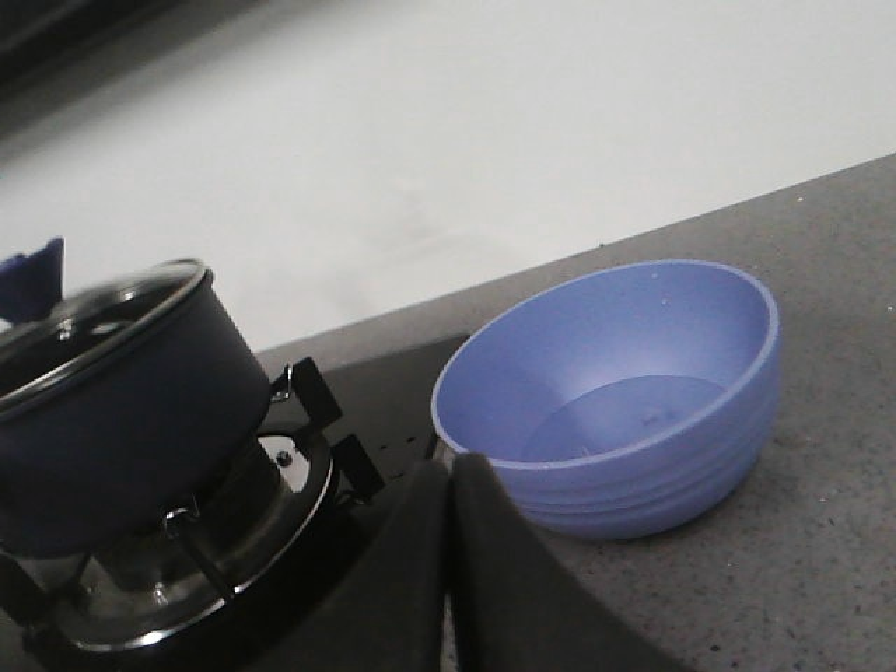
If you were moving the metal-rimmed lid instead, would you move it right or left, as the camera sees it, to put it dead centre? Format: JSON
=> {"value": "right"}
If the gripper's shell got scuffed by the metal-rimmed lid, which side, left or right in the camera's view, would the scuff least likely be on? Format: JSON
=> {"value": "right"}
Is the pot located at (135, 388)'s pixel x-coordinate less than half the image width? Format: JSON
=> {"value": "yes"}
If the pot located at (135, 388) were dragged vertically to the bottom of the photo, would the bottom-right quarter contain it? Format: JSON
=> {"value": "no"}
